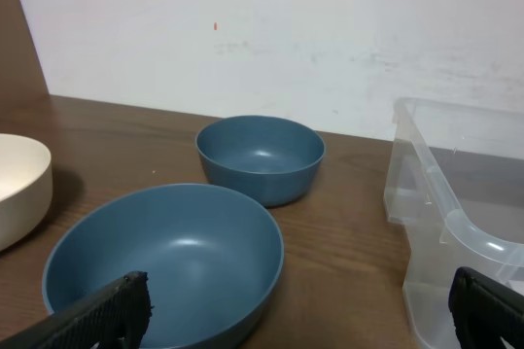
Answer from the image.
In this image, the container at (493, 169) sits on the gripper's right.
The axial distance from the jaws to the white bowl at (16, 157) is 248 mm.
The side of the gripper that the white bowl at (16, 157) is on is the left.
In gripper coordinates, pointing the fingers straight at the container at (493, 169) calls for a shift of 267 mm to the right and 106 mm down.
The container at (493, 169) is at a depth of 420 mm.
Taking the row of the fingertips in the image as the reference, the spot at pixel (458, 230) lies above it.
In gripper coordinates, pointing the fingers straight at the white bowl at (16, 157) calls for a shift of 308 mm to the left and 64 mm down.
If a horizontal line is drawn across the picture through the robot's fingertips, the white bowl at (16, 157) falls above it.
